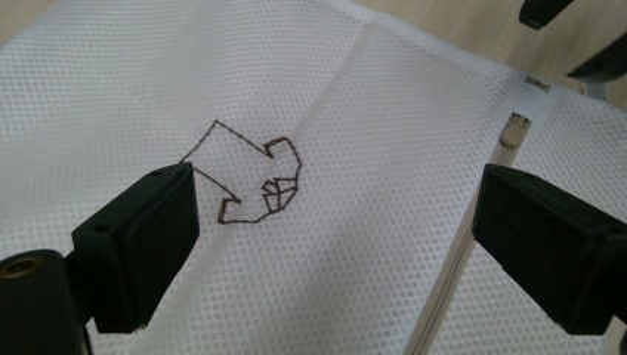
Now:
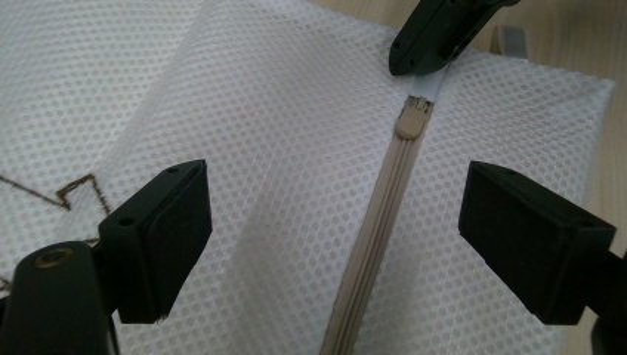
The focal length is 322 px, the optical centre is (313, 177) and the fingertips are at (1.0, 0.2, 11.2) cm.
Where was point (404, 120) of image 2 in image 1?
[507, 132]
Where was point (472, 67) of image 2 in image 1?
[562, 100]
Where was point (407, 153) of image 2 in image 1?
[507, 156]
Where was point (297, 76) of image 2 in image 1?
[426, 92]
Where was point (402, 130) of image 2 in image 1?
[506, 139]
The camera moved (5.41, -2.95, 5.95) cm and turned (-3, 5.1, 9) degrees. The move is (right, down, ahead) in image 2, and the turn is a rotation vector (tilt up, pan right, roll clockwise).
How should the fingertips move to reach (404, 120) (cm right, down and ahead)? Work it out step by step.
Same point in image 1: (507, 132)
Lens distortion: small
Without the rotation = (507, 132) rotated by (3, -5.1, -9) degrees = (462, 91)
Shift in x = 462 − 404 = 58 px
Pixels from centre = 462 − 313 = 149 px
Depth = (focal length × move right − pixels from centre × move ahead) ÷ shift = (322 × 5.41 − 149 × 5.95) ÷ 58 = (1742.02 − 886.55) ÷ 58 = 855.47 ÷ 58 = 14.7 cm
Right of the camera = (x − centre x) × depth ÷ focal length = (404 − 313) × 14.7 ÷ 322 = 4.2 cm
Down from the camera = (y − centre y) × depth ÷ focal length = (120 − 177) × 14.7 ÷ 322 = -2.6 cm
Offset = (right, down, depth) − fingertips = (4.2, -2.6, 14.7) − (1.0, 0.2, 11.2) = (3.2, -2.8, 3.5) cm
If I closed now, would that point be between the fingertips? no
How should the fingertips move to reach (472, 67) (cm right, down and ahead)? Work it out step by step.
Same point in image 1: (562, 100)
Lens distortion: small
Without the rotation = (562, 100) rotated by (3, -5.1, -9) degrees = (507, 53)
Shift in x = 507 − 472 = 35 px
Pixels from centre = 507 − 313 = 194 px
Depth = (focal length × move right − pixels from centre × move ahead) ÷ shift = (322 × 5.41 − 194 × 5.95) ÷ 35 = (1742.02 − 1154.3) ÷ 35 = 587.72 ÷ 35 = 16.8 cm
Right of the camera = (x − centre x) × depth ÷ focal length = (472 − 313) × 16.8 ÷ 322 = 8.3 cm
Down from the camera = (y − centre y) × depth ÷ focal length = (67 − 177) × 16.8 ÷ 322 = -5.7 cm
Offset = (right, down, depth) − fingertips = (8.3, -5.7, 16.8) − (1.0, 0.2, 11.2) = (7.3, -5.9, 5.6) cm
If I closed now, would that point be between the fingertips? no
